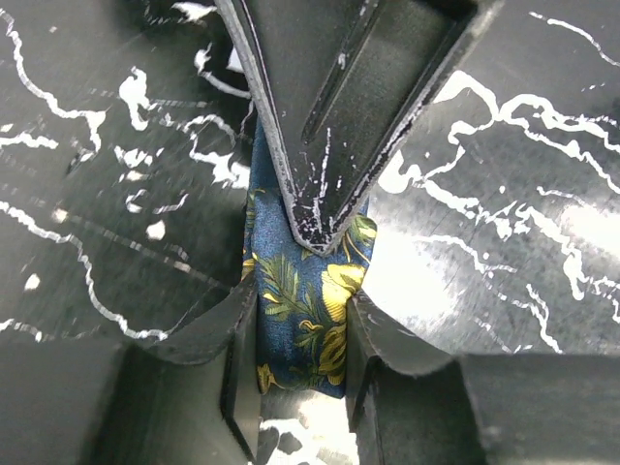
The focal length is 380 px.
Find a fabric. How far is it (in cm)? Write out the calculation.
Location: (306, 288)
Edge pixels: (243, 257), (367, 266)
Apparent size = sqrt((367 - 243)**2 + (266 - 257)**2) = 124 px
Physical size ~ 4.2 cm
Depth = focal length * physical size / apparent size = 380 * 4.2 / 124 = 12.9 cm
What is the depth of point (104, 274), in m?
0.145
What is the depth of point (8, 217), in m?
0.140
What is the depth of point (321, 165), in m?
0.108
